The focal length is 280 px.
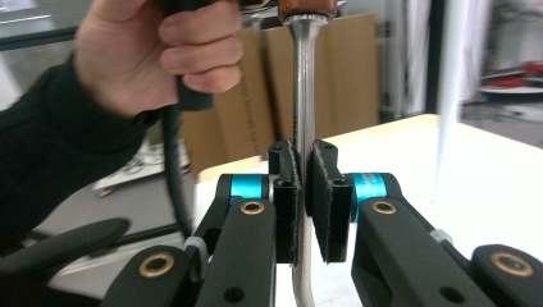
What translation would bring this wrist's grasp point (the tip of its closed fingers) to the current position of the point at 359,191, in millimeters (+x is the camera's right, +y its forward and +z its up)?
(17, -30, -5)

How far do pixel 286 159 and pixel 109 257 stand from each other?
1647 millimetres

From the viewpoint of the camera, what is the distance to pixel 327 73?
5.876 feet

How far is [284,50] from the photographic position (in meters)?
1.616

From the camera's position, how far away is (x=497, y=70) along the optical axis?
2523 mm

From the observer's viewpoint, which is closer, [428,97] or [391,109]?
[428,97]

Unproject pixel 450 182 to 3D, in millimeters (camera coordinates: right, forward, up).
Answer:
(250, 386, -41)

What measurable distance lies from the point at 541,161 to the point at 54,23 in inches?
87.53

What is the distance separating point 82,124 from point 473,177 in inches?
18.34

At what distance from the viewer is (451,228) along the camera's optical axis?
310mm

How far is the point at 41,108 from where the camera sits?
211 millimetres

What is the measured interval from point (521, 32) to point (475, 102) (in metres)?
0.641

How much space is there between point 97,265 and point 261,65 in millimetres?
1357

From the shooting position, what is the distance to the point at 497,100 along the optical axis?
8.202ft

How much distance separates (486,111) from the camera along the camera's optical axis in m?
2.329

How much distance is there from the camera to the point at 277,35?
5.172 ft

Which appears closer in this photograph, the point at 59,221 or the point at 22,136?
the point at 22,136

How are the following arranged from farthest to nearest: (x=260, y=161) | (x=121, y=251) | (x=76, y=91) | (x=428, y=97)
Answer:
(x=121, y=251) > (x=428, y=97) > (x=260, y=161) > (x=76, y=91)

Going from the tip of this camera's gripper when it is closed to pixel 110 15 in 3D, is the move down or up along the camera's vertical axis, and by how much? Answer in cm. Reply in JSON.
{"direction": "up", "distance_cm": 8.8}

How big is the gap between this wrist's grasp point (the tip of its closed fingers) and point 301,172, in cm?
1.0

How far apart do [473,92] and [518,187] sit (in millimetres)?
2371

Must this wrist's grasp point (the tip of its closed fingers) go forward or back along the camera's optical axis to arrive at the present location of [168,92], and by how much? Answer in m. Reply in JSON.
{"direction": "forward", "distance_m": 0.097}

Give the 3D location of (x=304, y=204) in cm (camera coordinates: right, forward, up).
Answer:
(1.2, 9.8, -1.8)

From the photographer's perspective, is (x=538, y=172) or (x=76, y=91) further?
(x=538, y=172)

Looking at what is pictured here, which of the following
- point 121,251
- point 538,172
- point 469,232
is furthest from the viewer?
point 121,251

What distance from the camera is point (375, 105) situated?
2.003 metres

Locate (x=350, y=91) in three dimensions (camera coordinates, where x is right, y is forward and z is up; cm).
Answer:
(53.6, 188.9, 41.9)
